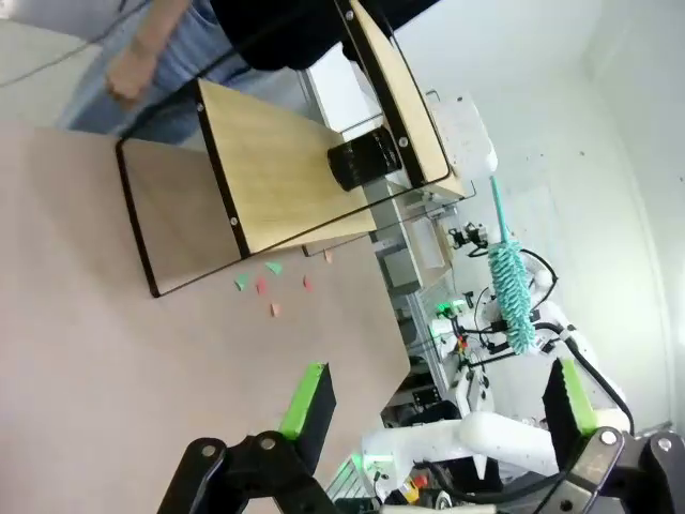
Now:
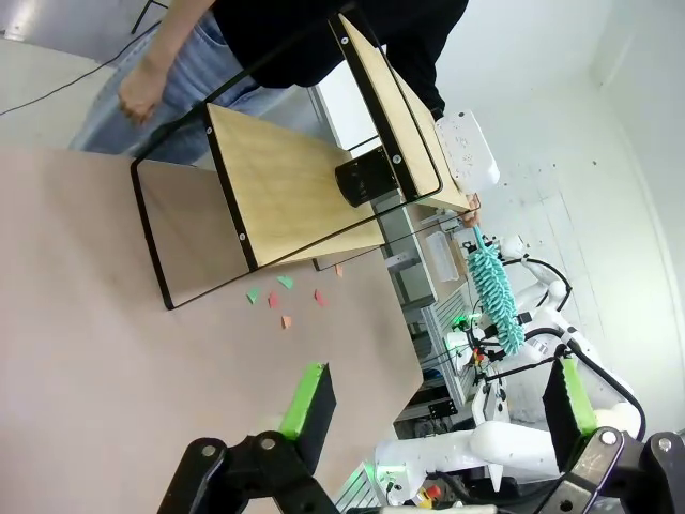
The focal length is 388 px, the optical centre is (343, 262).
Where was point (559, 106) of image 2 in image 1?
[549, 96]
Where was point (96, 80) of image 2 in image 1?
[82, 59]
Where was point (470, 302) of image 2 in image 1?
[454, 289]
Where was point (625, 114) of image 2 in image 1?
[616, 106]
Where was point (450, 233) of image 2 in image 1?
[435, 220]
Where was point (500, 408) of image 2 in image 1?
[483, 395]
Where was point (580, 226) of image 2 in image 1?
[566, 216]
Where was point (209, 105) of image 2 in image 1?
[200, 80]
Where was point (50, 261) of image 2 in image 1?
[30, 248]
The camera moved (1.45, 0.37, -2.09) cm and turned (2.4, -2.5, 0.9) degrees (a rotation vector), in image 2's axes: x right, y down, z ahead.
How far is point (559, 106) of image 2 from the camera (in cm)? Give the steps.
Match in image 1: (549, 96)
Lens distortion: too large to triangulate
Estimated depth: about 302.8 cm
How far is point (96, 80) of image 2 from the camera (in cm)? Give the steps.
Match in image 1: (82, 59)
Lens distortion: too large to triangulate
Estimated depth: about 140.0 cm
